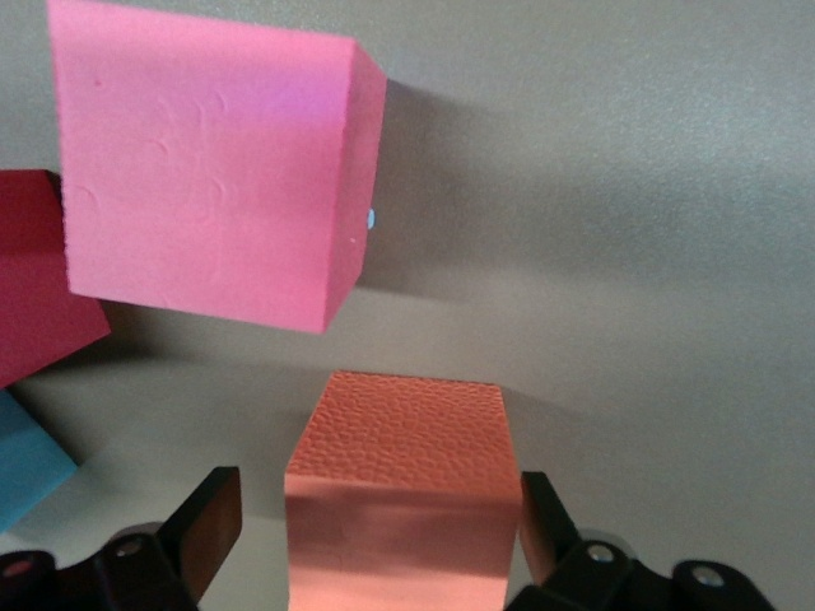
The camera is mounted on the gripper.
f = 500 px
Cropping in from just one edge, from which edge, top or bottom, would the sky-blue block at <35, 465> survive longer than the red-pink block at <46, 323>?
Top.

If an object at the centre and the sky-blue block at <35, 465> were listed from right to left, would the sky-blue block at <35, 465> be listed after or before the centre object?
After.

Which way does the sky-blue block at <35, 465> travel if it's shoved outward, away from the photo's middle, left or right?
Left.

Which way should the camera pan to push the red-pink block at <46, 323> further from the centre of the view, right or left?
Right.

